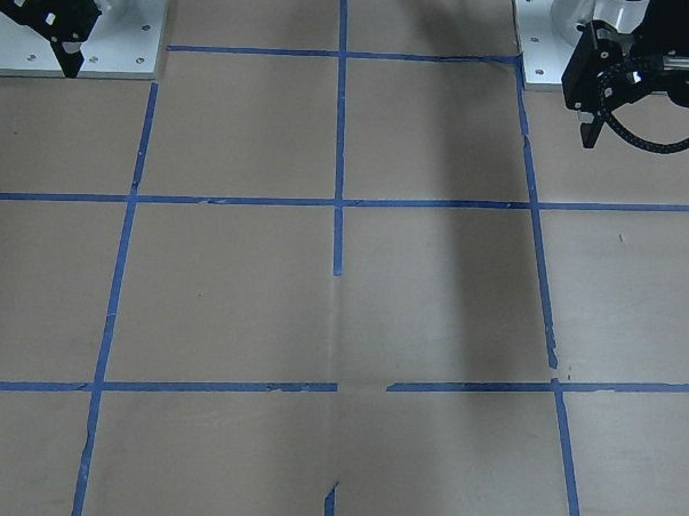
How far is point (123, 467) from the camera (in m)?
0.798
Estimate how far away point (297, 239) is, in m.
0.946
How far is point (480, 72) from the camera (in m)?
1.087
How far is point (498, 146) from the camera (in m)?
1.028
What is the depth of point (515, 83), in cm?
108.5
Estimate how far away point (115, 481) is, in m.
0.797
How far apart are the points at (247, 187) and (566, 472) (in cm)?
49.8
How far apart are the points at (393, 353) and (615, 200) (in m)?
0.348
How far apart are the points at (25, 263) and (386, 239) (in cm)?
41.4
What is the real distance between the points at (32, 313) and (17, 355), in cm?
4.8
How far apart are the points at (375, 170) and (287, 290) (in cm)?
19.8
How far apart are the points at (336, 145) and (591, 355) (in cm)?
40.7
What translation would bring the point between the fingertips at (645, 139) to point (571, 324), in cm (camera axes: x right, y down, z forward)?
0.6, 16.3, 28.9
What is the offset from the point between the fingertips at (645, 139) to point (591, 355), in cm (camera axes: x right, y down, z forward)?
2.4, 19.6, 27.0
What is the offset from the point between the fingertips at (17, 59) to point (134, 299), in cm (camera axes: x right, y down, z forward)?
-0.4, 19.6, 28.2
